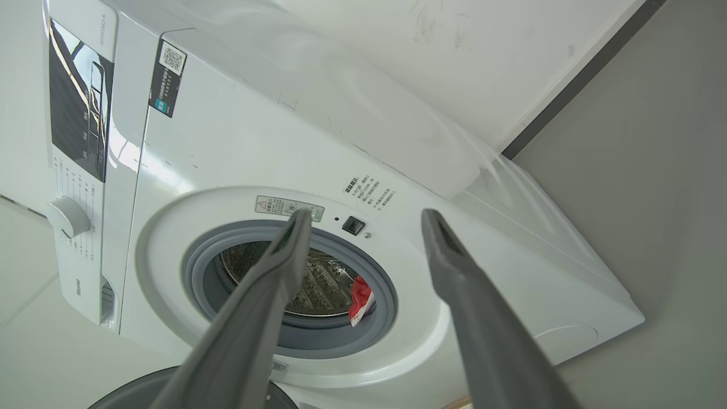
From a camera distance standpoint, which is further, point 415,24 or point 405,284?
point 415,24

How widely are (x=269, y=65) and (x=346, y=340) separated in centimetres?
47.9

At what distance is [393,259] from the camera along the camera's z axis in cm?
37.7

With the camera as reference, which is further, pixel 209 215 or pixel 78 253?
pixel 78 253

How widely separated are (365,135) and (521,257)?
237 mm

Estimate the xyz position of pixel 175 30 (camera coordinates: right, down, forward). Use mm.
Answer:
(-166, -152, 241)

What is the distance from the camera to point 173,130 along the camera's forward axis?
272 millimetres

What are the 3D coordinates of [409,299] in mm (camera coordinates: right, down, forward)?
(74, 151, 425)

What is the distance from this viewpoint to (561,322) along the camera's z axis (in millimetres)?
402

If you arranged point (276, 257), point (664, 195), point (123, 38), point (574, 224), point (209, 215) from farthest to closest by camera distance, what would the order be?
point (574, 224)
point (664, 195)
point (209, 215)
point (123, 38)
point (276, 257)

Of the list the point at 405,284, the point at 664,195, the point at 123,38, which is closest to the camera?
the point at 123,38

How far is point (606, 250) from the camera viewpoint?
20.41 inches

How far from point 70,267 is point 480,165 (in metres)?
0.734

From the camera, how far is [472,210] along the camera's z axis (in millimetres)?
319

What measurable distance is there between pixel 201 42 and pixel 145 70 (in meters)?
0.056

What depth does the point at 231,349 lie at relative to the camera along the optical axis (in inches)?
2.39

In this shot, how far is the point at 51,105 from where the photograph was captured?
0.280m

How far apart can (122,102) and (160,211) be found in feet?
0.436

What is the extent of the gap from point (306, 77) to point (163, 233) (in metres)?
0.285

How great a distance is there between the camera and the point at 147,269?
0.426 m

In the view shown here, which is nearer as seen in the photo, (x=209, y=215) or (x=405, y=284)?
(x=209, y=215)

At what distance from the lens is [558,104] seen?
0.785 metres

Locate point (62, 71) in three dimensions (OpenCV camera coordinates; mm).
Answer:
(-293, -127, 255)
